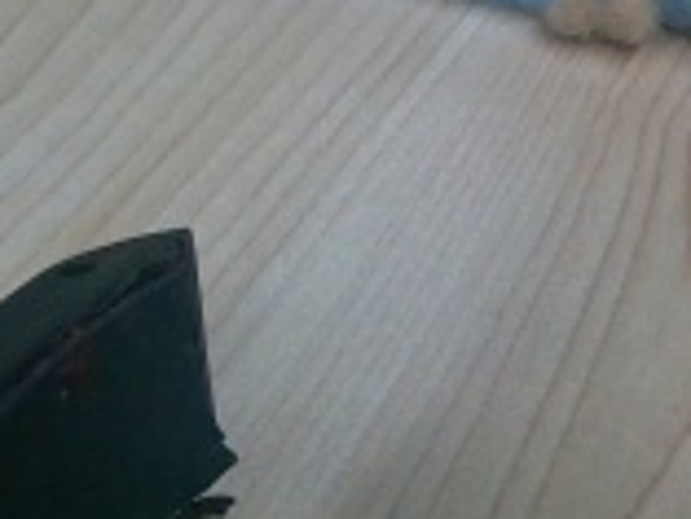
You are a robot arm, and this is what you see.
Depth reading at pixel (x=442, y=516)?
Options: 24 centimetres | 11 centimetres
11 centimetres
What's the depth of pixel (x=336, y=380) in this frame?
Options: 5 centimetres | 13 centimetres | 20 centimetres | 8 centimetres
13 centimetres
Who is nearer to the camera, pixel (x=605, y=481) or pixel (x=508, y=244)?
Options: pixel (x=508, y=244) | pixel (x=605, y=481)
pixel (x=605, y=481)
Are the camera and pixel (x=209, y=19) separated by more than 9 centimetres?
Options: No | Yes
Yes
